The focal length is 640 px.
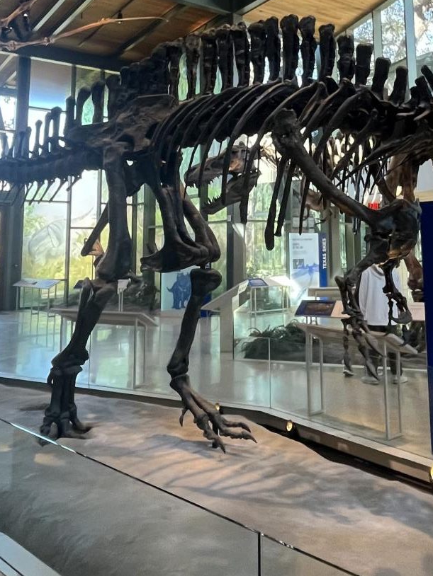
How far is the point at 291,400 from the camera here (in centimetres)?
634

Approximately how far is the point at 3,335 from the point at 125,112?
6.75 metres

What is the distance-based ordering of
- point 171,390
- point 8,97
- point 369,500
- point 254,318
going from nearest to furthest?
point 369,500 → point 171,390 → point 254,318 → point 8,97

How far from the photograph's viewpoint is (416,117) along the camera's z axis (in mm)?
3828

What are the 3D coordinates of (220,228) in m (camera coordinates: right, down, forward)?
(0.12, -1.55, 15.84)

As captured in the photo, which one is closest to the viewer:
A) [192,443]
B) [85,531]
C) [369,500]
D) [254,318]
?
[85,531]

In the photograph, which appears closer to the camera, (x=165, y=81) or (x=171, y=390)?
(x=165, y=81)

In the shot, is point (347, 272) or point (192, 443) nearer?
point (347, 272)

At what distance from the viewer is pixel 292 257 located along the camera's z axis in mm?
11714

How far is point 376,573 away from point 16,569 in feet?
5.54

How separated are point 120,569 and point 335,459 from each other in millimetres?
2667

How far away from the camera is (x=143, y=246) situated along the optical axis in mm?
16905

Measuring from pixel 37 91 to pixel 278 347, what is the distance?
10040 millimetres

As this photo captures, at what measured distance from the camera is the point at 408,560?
3.43 metres

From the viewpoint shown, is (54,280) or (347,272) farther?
(54,280)

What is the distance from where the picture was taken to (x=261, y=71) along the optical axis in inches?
191

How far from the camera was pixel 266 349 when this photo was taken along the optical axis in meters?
7.22

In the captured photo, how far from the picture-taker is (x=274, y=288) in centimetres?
986

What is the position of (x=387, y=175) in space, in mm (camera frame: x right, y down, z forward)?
(1237, -822, 4421)

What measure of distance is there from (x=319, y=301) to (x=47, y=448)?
4001 millimetres

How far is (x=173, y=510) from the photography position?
2950mm

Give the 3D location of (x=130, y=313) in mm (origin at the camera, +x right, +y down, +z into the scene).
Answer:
(-994, 239, 7880)

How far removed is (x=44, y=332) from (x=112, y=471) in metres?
8.75
